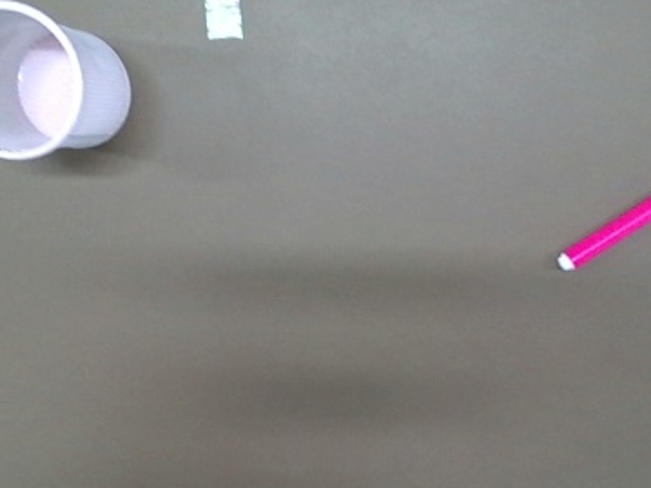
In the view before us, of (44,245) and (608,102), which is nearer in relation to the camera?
(608,102)

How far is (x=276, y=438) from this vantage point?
556 millimetres

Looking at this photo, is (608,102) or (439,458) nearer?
(608,102)

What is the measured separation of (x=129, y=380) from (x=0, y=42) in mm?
257

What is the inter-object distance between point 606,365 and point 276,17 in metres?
0.36

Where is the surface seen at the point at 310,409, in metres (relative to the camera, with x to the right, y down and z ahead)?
(-0.011, 0.131, 0.550)

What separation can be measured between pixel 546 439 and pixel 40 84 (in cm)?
46.4

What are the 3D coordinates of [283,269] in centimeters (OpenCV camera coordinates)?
(-3.1, 2.0, 53.4)

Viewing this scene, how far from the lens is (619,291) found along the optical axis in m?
0.52

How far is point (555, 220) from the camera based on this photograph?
1.695 feet

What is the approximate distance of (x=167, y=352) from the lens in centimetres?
54.9

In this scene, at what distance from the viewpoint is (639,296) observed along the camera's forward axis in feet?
1.71

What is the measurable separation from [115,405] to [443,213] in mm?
299

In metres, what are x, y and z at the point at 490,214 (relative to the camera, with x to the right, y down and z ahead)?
(0.122, -0.021, 0.519)

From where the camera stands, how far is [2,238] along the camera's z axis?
0.54m

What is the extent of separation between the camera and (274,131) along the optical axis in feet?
1.70

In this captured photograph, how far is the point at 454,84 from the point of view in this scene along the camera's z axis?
0.51 meters

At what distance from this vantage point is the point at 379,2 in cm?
50.1

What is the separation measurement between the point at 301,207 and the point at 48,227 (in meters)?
0.19

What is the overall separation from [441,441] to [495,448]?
0.04 meters

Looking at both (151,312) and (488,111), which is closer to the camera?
(488,111)
